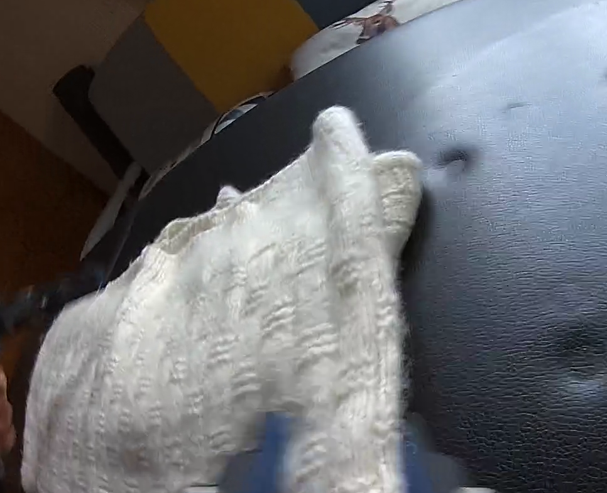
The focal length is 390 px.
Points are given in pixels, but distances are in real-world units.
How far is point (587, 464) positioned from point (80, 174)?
6.621ft

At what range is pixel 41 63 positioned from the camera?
1.254 m

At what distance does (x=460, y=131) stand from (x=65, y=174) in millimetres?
1856

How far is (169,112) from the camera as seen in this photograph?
1135 mm

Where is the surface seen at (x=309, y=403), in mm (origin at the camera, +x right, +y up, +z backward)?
(2, -50, -119)

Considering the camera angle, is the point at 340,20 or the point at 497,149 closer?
the point at 497,149

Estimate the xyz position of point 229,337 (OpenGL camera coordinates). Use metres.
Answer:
(-0.032, -0.038, -0.162)

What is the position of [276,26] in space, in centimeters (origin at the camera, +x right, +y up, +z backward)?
(-7.9, 58.5, -90.8)

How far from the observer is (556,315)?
11.6cm

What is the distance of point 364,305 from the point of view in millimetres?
130

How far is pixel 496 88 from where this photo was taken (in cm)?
21.9

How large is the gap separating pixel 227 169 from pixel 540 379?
387 millimetres

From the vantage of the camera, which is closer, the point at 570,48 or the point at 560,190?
the point at 560,190

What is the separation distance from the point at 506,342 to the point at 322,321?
0.222 ft

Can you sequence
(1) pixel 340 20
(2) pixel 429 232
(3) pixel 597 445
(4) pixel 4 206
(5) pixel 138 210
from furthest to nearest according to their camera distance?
(4) pixel 4 206 → (1) pixel 340 20 → (5) pixel 138 210 → (2) pixel 429 232 → (3) pixel 597 445

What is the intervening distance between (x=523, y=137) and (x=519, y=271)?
8.7cm

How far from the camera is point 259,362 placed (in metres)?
0.141

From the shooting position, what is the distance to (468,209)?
0.174 m

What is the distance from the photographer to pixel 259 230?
7.90 inches

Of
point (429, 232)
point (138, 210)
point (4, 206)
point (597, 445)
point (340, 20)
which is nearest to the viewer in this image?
point (597, 445)

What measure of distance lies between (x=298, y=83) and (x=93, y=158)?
1.498 metres

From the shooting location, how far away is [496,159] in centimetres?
18.2

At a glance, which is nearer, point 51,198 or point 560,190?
point 560,190
